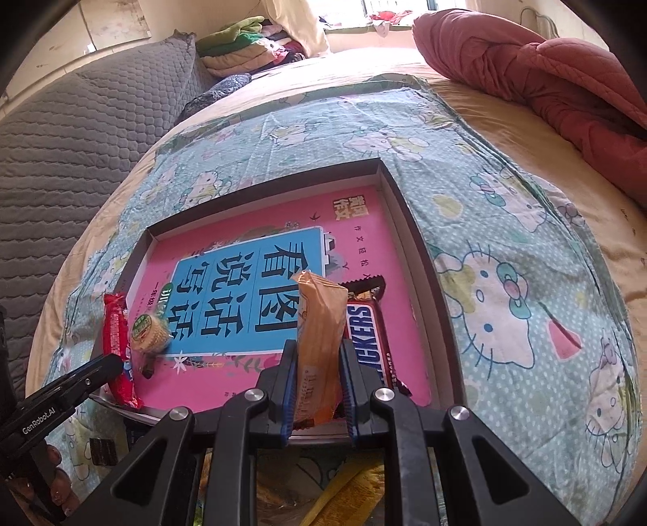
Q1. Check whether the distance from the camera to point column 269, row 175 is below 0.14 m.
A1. no

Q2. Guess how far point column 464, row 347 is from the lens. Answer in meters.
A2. Its depth is about 0.135 m.

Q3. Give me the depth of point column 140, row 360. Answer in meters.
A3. Roughly 0.181 m from the viewpoint.

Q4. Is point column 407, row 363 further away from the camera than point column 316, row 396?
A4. yes

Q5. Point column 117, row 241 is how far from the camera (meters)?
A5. Approximately 0.334 m.

